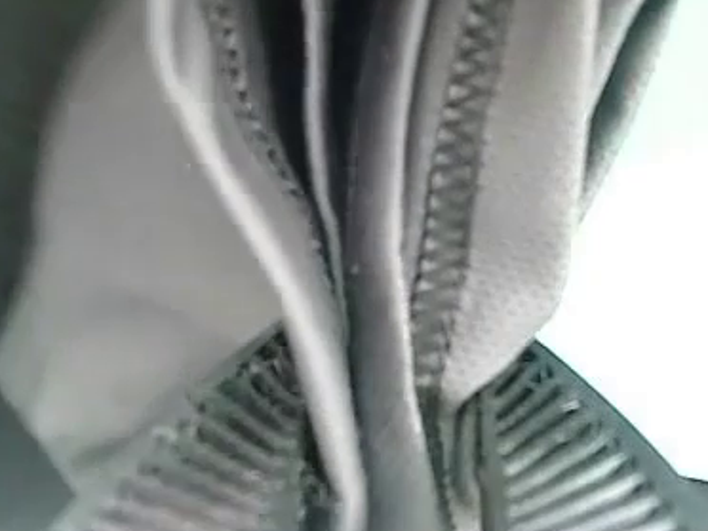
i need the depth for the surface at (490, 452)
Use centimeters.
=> around 7.9 cm
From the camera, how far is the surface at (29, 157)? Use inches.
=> around 9.2 in
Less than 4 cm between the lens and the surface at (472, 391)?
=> no
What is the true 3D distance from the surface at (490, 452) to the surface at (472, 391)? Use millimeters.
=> around 9 mm
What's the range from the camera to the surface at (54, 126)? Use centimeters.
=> around 23.2 cm
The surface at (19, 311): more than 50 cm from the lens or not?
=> no
